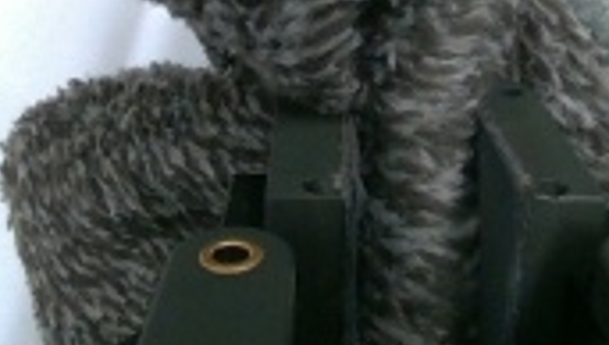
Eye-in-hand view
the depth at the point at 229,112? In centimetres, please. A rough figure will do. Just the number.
11
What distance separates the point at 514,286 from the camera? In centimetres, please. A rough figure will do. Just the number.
8
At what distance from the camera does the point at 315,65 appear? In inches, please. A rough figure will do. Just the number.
4
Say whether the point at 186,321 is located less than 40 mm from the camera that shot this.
No
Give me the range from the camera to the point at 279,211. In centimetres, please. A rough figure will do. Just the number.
8
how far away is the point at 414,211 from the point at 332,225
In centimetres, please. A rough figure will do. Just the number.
2
